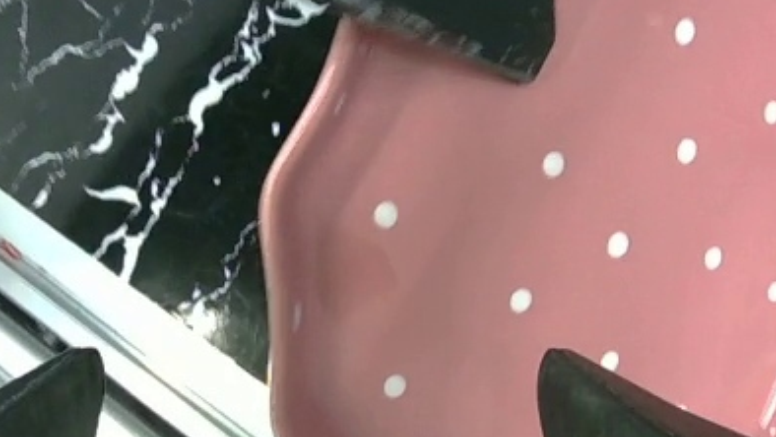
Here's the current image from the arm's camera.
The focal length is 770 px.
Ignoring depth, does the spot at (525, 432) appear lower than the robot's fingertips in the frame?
yes
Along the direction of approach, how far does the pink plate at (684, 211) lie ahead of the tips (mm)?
about 63 mm
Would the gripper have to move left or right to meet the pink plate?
right
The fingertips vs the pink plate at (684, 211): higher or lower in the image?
lower
